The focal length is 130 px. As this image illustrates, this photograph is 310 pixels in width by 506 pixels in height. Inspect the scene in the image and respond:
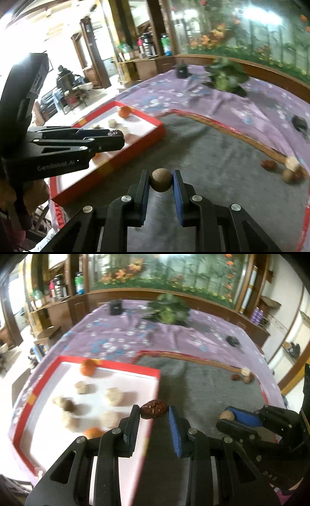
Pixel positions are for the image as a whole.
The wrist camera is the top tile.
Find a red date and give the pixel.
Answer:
(268, 164)

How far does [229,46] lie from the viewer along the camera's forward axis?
95.5 centimetres

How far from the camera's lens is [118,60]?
1.98 m

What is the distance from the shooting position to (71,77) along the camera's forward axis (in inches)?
93.92

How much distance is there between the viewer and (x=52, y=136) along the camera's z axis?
0.13 m

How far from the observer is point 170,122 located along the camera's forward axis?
0.957 feet

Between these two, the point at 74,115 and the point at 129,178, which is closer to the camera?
the point at 129,178

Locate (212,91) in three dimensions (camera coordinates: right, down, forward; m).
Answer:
(0.190, -0.120, 0.395)

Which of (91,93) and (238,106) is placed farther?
(91,93)

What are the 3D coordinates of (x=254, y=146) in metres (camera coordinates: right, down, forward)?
(0.186, 0.033, 0.183)

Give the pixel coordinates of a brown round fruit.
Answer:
[288, 176]

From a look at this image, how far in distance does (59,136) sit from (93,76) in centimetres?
427.3

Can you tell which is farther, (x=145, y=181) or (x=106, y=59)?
(x=106, y=59)

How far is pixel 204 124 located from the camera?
0.26 meters

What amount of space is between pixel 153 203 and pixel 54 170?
138mm

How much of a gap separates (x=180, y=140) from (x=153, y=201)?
0.13 meters

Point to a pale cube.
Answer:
(292, 163)

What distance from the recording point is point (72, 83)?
100.37 inches

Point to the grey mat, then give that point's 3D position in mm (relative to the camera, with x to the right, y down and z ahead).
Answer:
[219,164], at (106, 61, 182)

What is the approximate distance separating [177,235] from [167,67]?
5.458 ft

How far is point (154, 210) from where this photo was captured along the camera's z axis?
14.7 cm
